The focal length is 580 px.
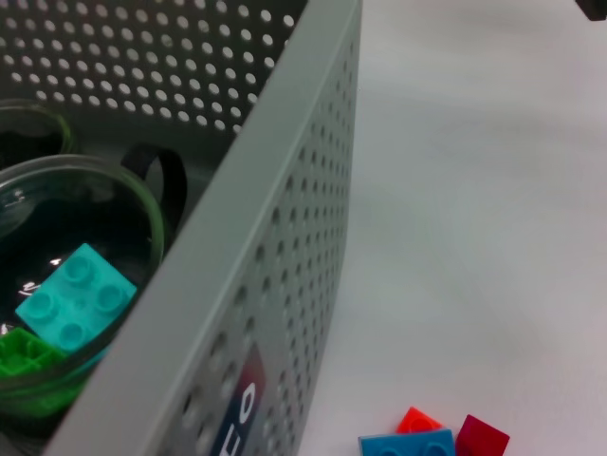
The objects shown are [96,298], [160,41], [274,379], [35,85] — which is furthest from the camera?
[35,85]

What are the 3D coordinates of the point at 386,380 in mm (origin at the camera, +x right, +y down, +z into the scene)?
(35, 59, 230)

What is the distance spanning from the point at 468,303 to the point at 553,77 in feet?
0.589

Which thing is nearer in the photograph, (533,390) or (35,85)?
(533,390)

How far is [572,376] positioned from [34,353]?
195mm

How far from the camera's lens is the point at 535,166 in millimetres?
303

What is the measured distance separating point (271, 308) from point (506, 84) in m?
0.280

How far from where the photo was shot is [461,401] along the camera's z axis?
0.732 ft

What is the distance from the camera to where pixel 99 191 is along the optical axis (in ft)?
0.605

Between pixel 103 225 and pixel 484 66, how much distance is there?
26.6cm

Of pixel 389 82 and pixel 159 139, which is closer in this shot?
pixel 159 139

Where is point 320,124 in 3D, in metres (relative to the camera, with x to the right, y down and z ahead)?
(0.006, -0.027, 0.144)

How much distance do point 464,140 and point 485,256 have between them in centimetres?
8.1

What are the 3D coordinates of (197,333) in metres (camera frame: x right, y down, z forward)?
(-0.012, 0.012, 0.069)

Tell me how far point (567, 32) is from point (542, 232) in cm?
18.1

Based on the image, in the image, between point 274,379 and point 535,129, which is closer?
point 274,379

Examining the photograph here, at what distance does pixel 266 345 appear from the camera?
128mm

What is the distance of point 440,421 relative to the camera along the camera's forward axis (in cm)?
21.8

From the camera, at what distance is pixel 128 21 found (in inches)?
10.11

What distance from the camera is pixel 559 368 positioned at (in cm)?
23.0

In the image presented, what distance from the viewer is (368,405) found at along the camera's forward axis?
22.4cm

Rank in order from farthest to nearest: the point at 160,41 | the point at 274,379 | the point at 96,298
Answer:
the point at 160,41, the point at 96,298, the point at 274,379

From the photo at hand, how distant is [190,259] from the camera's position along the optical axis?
0.250 feet
